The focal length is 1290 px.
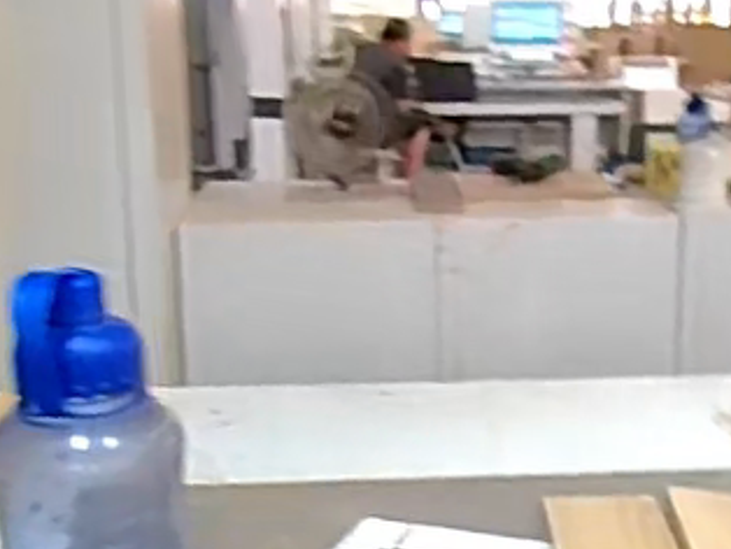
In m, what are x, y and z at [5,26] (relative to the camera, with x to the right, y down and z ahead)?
(-0.461, -0.321, 1.777)

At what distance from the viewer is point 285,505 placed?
106.5 centimetres

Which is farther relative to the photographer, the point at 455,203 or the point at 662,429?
the point at 455,203

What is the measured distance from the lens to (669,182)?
2835 mm

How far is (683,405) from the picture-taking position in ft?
4.198

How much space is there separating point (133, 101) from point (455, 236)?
64.9 centimetres

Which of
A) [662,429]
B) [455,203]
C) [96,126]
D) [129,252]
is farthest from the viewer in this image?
[455,203]

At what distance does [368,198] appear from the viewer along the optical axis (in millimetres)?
2825

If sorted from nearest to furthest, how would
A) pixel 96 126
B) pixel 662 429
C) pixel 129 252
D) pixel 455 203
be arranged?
pixel 662 429 → pixel 96 126 → pixel 129 252 → pixel 455 203

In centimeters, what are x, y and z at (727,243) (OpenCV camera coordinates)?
(72.8, -6.5, 254.4)

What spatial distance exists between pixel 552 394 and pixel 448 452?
8.26 inches

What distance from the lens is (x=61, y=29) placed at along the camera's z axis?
1.971 metres

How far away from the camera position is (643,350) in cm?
256.3

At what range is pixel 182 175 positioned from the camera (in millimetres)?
2764

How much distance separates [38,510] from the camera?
77.2cm

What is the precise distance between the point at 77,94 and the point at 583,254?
1.010 meters

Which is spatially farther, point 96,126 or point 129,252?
point 129,252

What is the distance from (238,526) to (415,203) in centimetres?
180.8

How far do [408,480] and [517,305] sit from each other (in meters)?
1.443

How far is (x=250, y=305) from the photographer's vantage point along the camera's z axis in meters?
2.557

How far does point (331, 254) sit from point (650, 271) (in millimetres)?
634

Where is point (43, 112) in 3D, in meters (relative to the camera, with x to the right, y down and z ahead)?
(-0.448, -0.226, 1.912)
